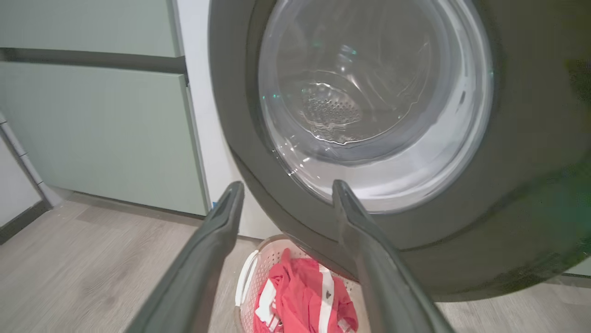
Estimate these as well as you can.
Query: Which would the camera see as farther away: point [205, 157] or point [86, 243]? Reply in plain English.
Result: Point [86, 243] is deeper.
Query: Which would the camera see as farther away: point [159, 64] or point [56, 256]? Reply in plain English.
Result: Point [56, 256] is deeper.
Query: Which would the camera see as farther away: point [114, 77] or point [171, 189]? Reply in plain English.
Result: Point [171, 189] is deeper.
